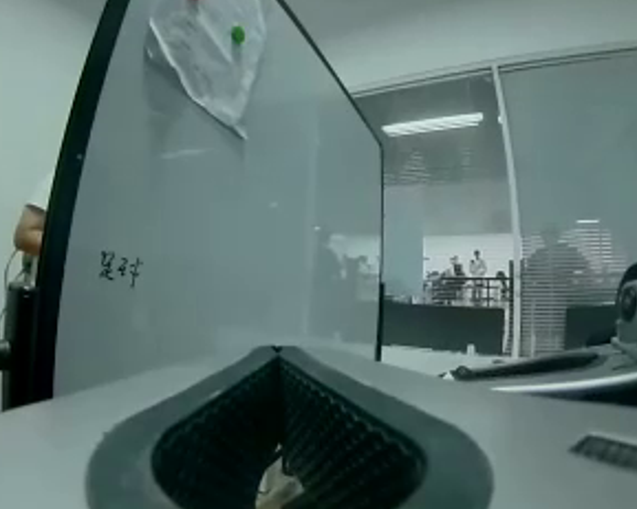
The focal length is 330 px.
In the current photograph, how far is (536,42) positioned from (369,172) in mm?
1500

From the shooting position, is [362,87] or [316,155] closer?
[316,155]

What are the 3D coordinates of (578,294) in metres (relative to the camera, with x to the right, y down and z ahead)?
(1.311, 0.248, 1.513)

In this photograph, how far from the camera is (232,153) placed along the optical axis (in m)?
0.438

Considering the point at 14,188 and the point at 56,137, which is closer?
the point at 14,188

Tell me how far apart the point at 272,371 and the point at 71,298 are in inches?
9.41

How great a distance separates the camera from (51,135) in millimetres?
1536

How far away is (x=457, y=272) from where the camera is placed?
176.7 cm

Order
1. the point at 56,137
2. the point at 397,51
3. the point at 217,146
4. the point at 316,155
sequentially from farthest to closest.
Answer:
the point at 397,51 → the point at 56,137 → the point at 316,155 → the point at 217,146

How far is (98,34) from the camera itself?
0.229m

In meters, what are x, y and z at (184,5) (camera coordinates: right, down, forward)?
(-0.164, -0.305, 0.316)

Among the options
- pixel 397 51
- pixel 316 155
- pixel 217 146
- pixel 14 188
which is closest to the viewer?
pixel 217 146

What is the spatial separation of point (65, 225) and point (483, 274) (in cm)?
183.5

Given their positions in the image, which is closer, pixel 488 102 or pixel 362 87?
pixel 488 102

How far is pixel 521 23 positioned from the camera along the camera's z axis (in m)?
1.571

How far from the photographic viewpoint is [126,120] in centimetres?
27.6

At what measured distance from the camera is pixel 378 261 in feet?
4.267

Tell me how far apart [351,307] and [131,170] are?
0.791 metres

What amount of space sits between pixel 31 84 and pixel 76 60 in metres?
0.356

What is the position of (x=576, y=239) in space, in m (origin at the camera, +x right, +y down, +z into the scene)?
(1.324, -0.027, 1.523)

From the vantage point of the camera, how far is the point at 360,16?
1.996m

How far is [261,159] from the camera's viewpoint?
51.0 cm

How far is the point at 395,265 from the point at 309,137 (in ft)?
4.418
